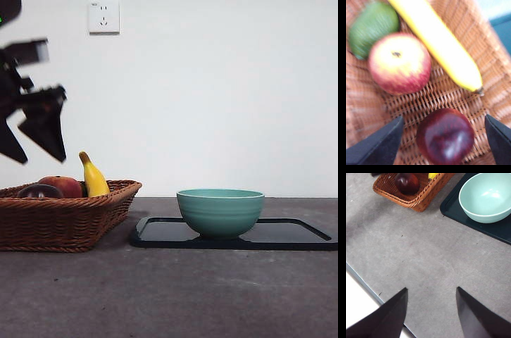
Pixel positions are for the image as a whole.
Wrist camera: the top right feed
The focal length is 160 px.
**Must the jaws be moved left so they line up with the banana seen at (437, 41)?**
Yes.

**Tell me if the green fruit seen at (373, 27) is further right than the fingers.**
No.

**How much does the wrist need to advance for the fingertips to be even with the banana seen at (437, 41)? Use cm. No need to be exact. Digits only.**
10

